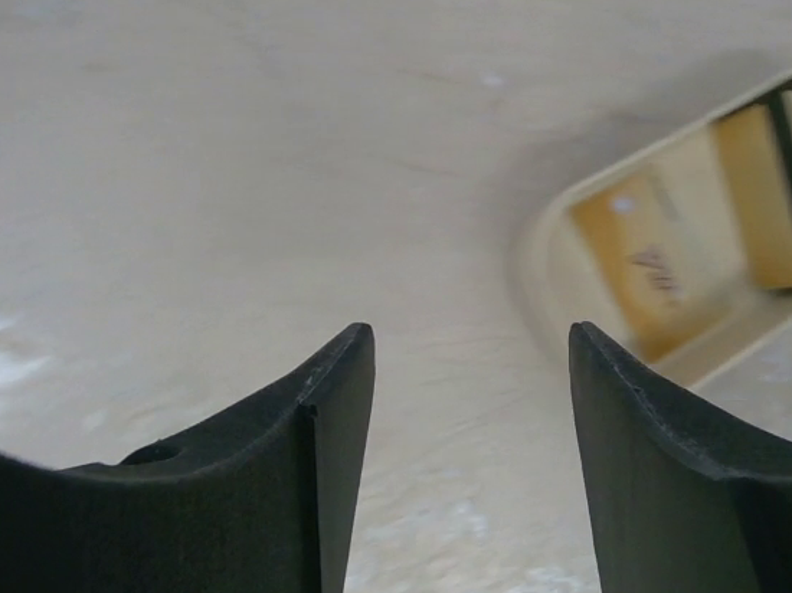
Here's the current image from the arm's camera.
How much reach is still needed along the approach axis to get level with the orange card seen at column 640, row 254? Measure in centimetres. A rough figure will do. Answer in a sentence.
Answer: The forward offset of the orange card seen at column 640, row 254 from the gripper's fingertips along the gripper's axis is 12 centimetres.
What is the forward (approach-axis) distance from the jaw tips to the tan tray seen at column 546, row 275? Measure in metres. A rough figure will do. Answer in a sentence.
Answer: Moving straight along its axis, the tool tip reaches the level of the tan tray seen at column 546, row 275 after 0.11 metres.
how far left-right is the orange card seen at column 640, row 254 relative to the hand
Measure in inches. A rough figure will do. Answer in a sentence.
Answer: Measured sideways from the fingers, the position of the orange card seen at column 640, row 254 is 3 inches right.
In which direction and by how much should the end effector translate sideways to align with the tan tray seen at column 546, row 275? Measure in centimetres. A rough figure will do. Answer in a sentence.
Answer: The side offset from the fingertips to the tan tray seen at column 546, row 275 works out to 4 centimetres right.
